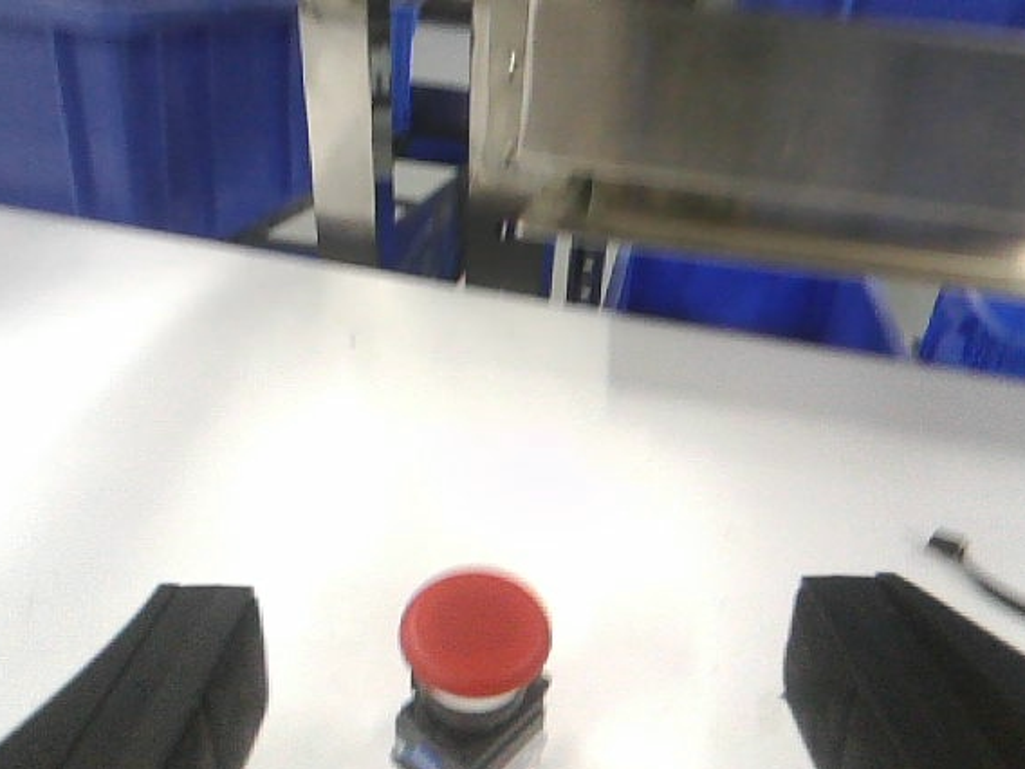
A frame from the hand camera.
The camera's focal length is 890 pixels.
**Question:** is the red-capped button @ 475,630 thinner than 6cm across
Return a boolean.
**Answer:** true

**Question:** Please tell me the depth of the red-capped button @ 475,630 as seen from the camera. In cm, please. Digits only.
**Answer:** 20.5

